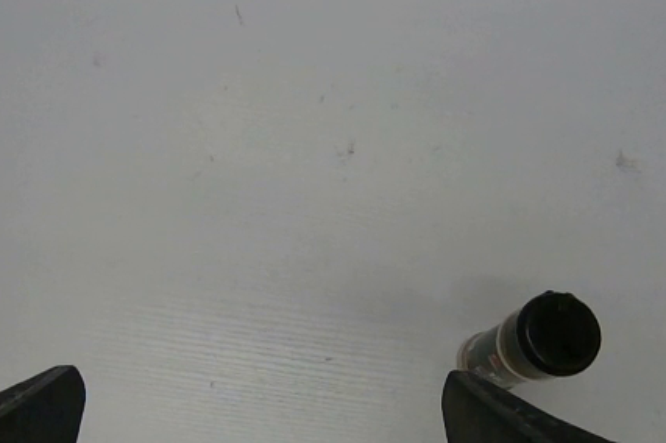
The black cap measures 3.9 centimetres across.
